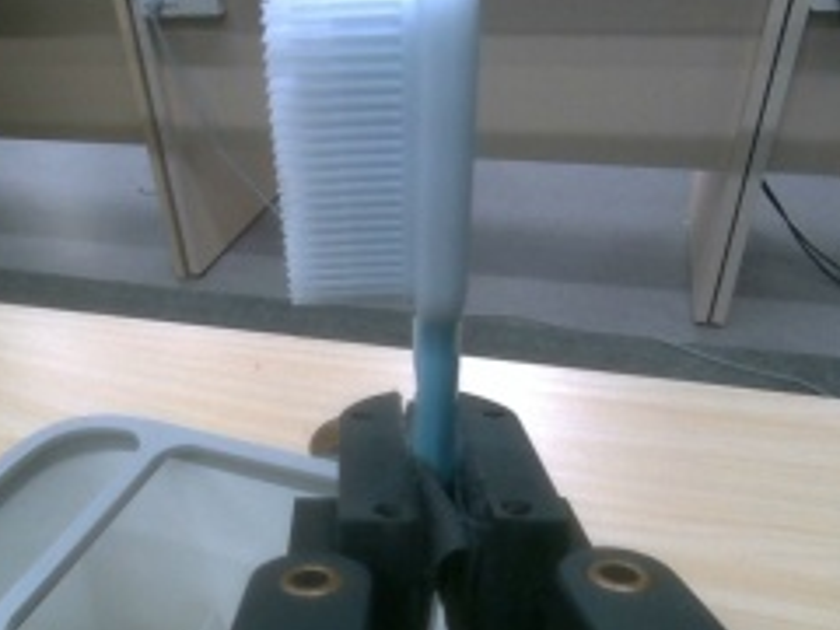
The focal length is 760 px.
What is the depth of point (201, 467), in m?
0.201
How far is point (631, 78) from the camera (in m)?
1.339
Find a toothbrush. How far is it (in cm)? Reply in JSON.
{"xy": [372, 47], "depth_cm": 7.5}
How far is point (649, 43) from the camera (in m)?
1.296
